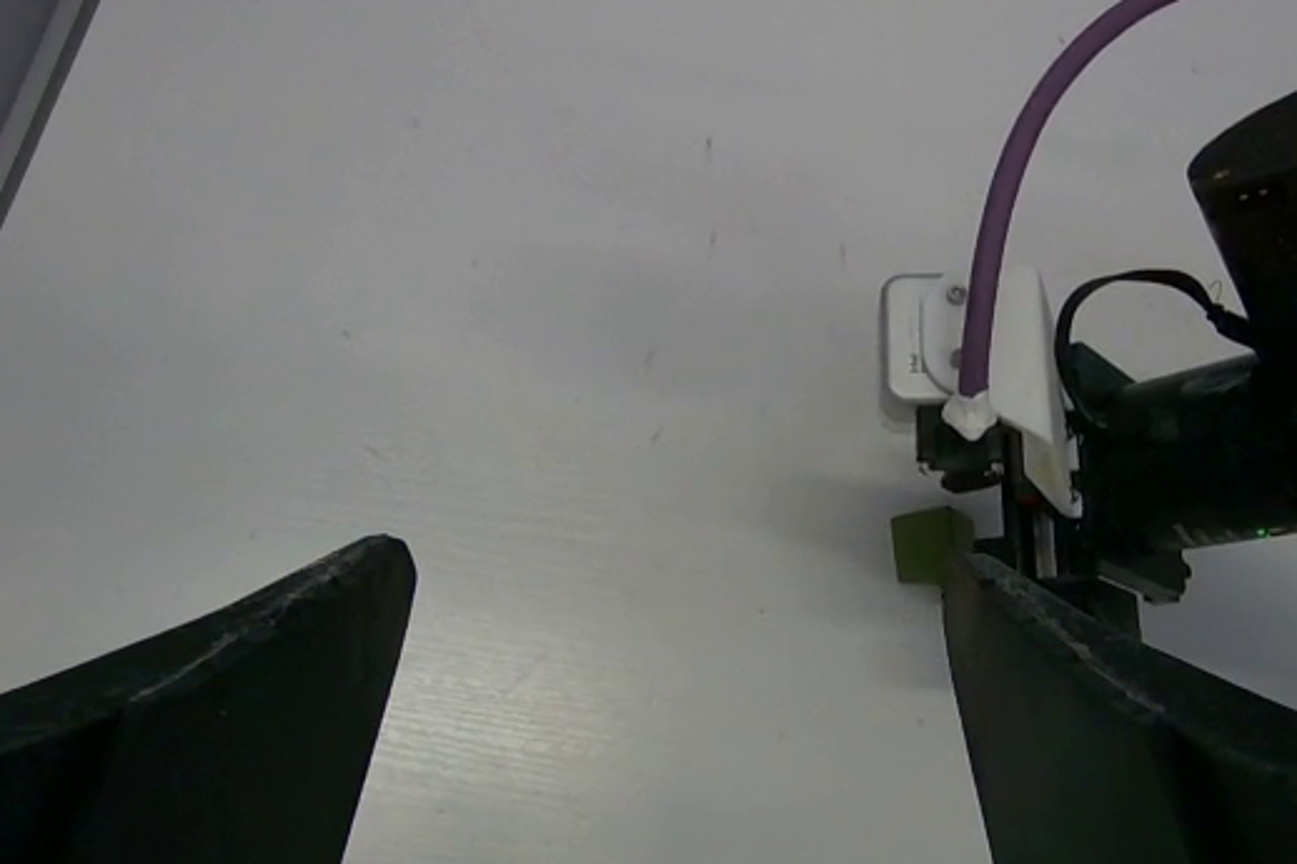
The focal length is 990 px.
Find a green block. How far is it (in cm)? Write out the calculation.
Pixel: (930, 537)
Edges: (932, 509), (932, 584)
Span in the image = 584 − 509 = 75 px
Physical span ≈ 3.2 cm
Depth = focal length × physical span ÷ span in the image = 990 × 3.2 ÷ 75 = 42.2 cm
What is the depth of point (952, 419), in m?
0.259
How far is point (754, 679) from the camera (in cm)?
39.7
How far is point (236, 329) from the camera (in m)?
0.411
